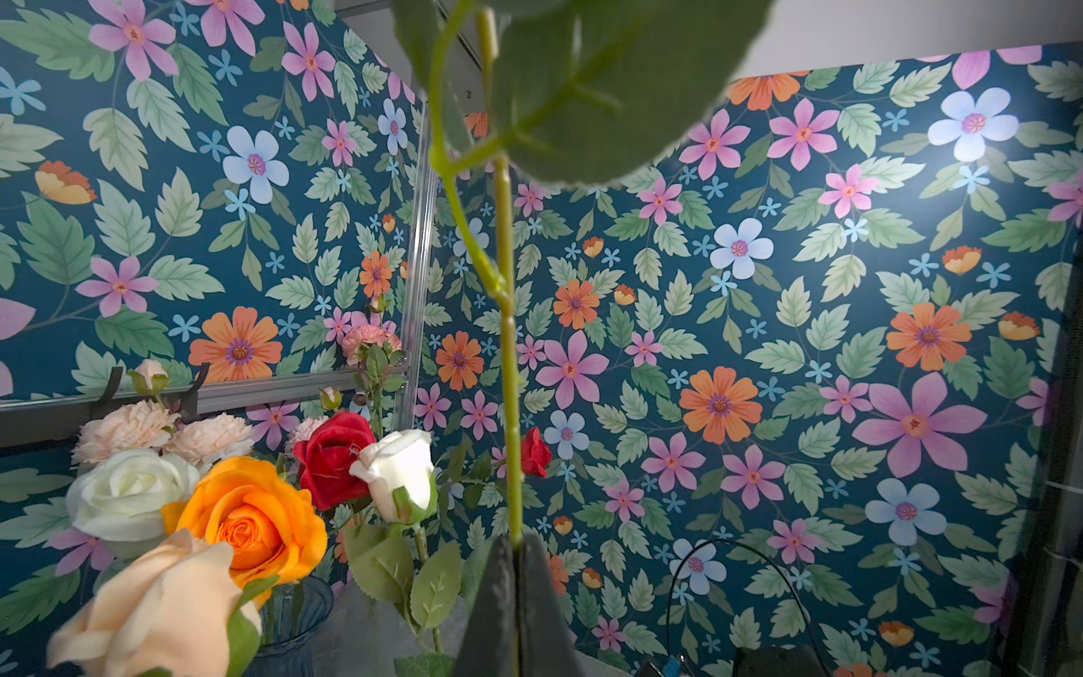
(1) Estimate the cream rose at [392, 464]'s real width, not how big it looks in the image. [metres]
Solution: 0.043 m
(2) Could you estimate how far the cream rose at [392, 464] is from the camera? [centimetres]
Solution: 24.1 cm
